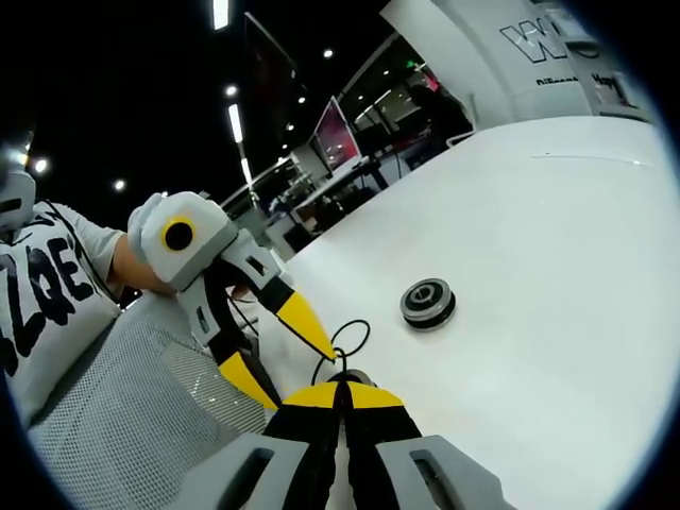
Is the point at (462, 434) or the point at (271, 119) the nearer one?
The point at (462, 434).
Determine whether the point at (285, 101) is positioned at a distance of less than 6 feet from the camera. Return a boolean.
False
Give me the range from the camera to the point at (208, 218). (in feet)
Around 0.5 feet.
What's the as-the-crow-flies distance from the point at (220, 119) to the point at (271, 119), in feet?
Around 3.5 feet.
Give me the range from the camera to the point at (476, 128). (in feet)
Around 4.5 feet.
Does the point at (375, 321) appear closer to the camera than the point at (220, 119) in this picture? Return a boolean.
True
